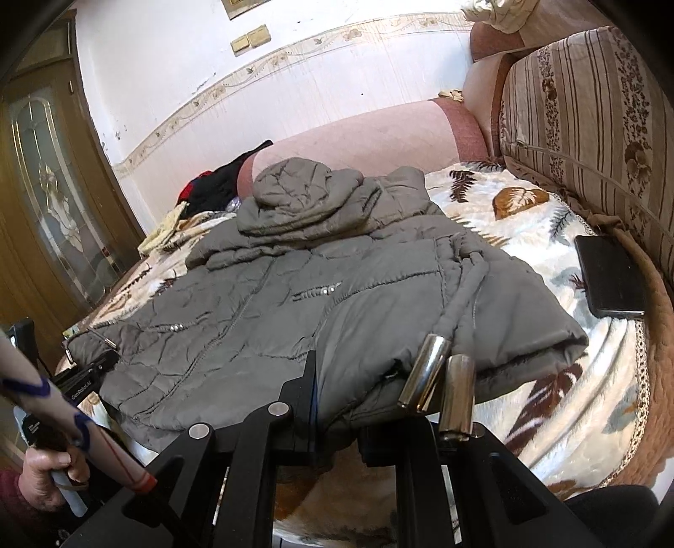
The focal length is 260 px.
1. Looking at this photo, what's the depth of pixel [282, 444]?
6.7 cm
2. In three-dimensional space, how far apart are pixel [282, 444] and pixel [350, 460]?
13.2 cm
3. From the viewpoint of this shot, is pixel [534, 251] under 12 cm away?
nope
4. Pixel [424, 426] is how far from the camera?
6.9 cm
5. What's the camera depth reading for pixel [341, 136]?
66.3 cm
6. What's the camera's distance to pixel [532, 155]?
40.0 cm
7. Checking: how far is pixel [350, 460] from my camera right now?
16.6 cm
8. I want to know how far pixel [174, 169] is from the camera.
104.1 cm
